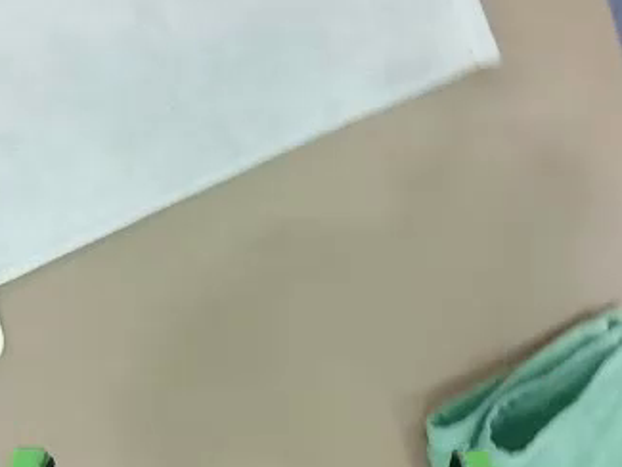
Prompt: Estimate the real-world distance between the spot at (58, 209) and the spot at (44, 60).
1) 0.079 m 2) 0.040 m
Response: 1) 0.079 m

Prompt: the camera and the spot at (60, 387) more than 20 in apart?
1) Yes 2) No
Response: 2) No

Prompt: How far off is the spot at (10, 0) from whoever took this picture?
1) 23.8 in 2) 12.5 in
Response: 2) 12.5 in

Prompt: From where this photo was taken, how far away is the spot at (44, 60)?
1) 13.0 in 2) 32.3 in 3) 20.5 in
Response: 1) 13.0 in

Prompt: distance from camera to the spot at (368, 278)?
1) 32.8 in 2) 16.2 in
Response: 2) 16.2 in

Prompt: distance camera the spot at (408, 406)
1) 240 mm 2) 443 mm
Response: 2) 443 mm

